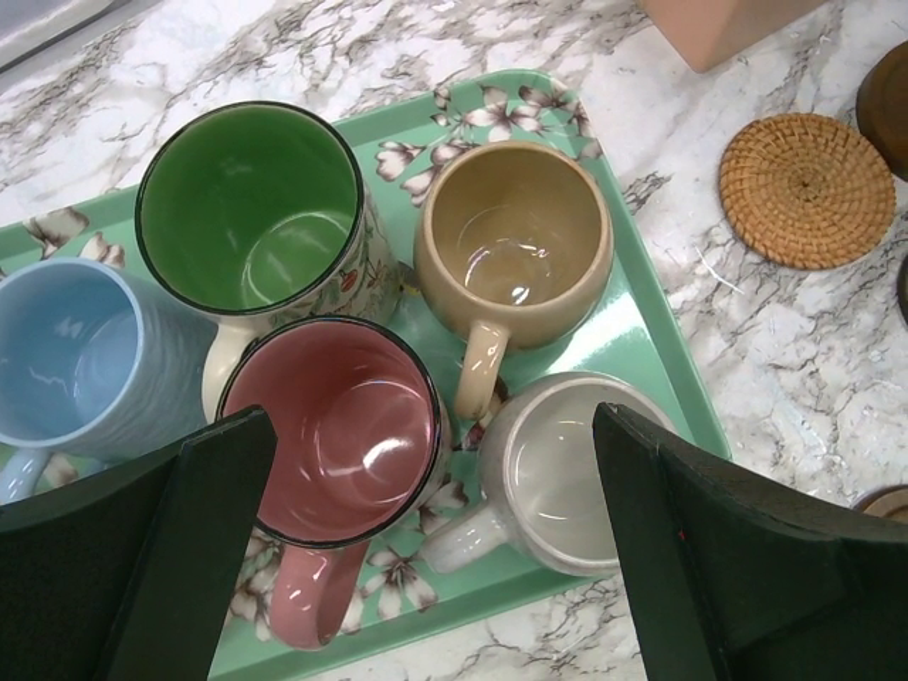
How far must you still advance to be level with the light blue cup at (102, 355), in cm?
12.9cm ahead.
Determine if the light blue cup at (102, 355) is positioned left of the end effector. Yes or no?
Yes.
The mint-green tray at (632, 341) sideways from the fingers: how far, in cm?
11.1cm to the right, more or less.
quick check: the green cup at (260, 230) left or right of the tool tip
Left!
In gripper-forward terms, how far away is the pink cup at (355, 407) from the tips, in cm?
I'd say 9.6cm.
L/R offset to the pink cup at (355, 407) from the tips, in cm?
5.1cm to the left, roughly.
